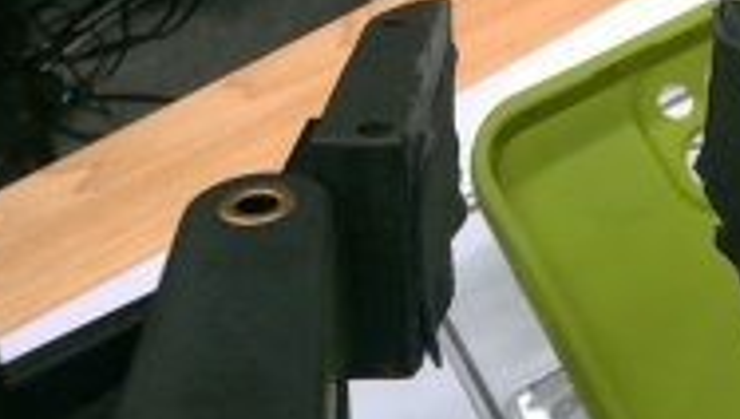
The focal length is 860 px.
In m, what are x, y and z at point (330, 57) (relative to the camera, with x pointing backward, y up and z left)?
(-0.372, 0.065, 0.016)

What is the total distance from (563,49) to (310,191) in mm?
238

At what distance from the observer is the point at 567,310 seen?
158mm

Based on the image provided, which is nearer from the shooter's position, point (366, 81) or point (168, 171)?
point (366, 81)

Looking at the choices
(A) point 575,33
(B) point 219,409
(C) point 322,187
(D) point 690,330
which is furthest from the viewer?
(A) point 575,33

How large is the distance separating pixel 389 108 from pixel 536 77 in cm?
21.9

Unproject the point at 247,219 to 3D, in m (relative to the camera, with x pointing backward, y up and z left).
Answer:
(-0.078, -0.001, 0.010)

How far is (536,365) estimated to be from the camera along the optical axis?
0.745 feet

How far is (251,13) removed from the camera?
62.61 inches

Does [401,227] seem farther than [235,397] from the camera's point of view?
Yes

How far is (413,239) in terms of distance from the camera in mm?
85

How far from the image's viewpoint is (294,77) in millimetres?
372

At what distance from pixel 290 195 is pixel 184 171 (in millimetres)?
282

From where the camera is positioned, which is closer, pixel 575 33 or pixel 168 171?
pixel 575 33

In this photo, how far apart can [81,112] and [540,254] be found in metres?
1.50

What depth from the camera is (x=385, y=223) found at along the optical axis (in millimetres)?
84

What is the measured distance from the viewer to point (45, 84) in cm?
160.4

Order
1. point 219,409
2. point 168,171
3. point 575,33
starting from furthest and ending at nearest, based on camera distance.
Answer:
point 168,171 > point 575,33 > point 219,409

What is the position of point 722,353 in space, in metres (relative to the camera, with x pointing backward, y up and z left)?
(-0.156, -0.027, -0.066)

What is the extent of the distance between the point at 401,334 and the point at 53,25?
180.6 cm

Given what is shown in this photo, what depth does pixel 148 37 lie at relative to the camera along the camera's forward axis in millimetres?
1640

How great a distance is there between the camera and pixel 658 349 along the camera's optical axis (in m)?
0.16

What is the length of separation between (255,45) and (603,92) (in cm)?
139.8
